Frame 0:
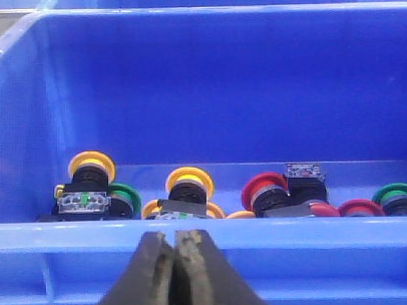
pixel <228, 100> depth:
48 centimetres.
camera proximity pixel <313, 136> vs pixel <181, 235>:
Pixel <181, 235>.
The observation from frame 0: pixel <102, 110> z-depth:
47 centimetres.
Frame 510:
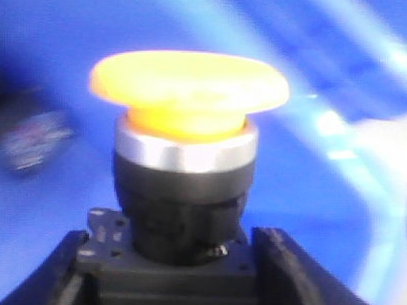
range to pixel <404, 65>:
21 centimetres.
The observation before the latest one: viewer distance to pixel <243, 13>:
44 centimetres.
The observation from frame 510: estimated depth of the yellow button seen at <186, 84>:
9 centimetres.
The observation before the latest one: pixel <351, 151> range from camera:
52 centimetres.
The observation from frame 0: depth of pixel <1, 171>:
32 centimetres.
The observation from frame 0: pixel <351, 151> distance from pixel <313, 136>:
5 centimetres.
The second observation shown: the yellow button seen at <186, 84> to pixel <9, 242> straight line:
23 centimetres.
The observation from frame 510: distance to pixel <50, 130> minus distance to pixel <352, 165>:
8 centimetres.
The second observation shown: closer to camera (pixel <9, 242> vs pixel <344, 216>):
Pixel <344, 216>.
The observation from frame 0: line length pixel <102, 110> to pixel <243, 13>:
16 centimetres.
